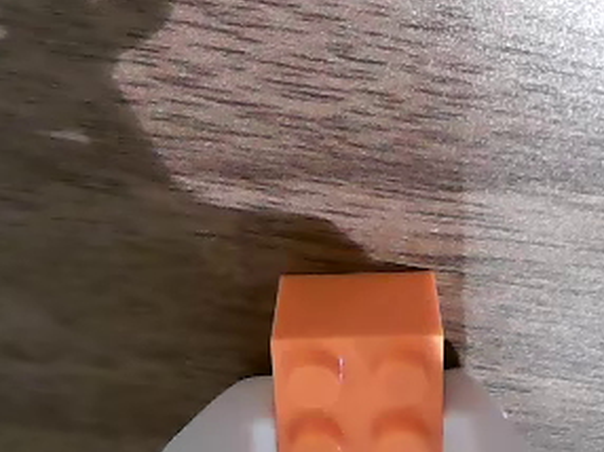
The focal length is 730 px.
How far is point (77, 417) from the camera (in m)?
0.10
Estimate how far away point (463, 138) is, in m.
0.09
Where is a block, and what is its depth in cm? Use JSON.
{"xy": [357, 339], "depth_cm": 8.5}
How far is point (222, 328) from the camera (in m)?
0.10
